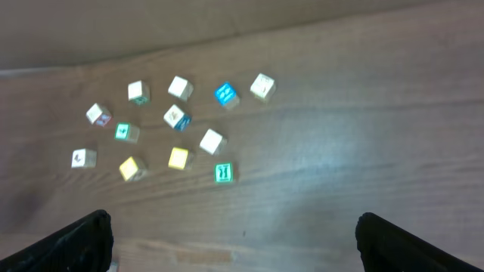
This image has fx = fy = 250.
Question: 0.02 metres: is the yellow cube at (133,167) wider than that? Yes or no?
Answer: Yes.

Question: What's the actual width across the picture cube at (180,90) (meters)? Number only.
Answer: 0.038

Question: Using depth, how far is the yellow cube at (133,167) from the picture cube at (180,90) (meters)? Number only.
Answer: 0.159

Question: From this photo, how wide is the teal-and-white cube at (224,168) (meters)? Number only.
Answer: 0.031

